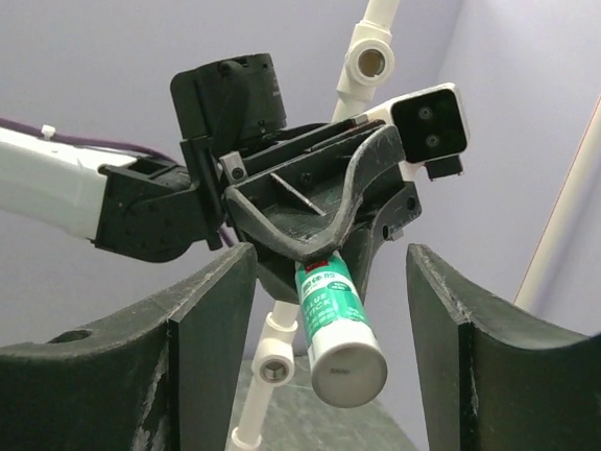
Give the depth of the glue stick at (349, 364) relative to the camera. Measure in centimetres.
11.2
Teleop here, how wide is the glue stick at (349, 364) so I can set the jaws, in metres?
0.017
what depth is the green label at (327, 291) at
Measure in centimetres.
13.8
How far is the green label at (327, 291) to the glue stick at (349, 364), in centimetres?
2.9
